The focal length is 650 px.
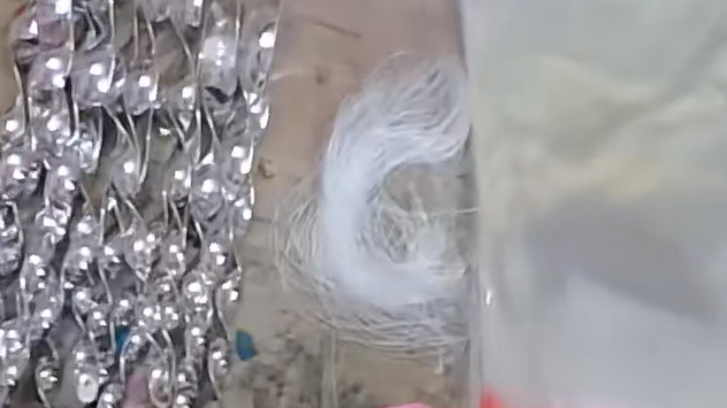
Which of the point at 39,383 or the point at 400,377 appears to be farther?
the point at 400,377

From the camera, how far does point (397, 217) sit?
40.5 centimetres

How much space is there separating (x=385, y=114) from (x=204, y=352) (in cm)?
19.2

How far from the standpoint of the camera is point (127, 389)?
333mm

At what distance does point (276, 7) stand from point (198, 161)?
4.79 inches

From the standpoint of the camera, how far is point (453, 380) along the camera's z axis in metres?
0.376

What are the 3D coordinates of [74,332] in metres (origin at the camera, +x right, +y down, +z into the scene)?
(-0.160, 0.072, 0.336)

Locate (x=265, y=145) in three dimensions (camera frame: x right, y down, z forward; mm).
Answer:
(-64, -37, 413)

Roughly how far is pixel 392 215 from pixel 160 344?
161 mm

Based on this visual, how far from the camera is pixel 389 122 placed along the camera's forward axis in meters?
0.428

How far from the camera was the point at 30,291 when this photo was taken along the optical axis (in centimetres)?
31.7

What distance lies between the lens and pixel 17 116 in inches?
14.70

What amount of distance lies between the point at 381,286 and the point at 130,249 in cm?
14.5

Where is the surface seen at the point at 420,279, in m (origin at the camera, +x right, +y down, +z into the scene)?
(0.030, 0.045, 0.392)

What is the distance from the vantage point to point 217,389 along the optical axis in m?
0.343

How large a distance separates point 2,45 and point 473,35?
317 mm

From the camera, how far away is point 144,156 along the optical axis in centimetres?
36.8

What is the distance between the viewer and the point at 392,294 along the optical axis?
0.384 meters

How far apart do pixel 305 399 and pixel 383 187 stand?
5.40 inches
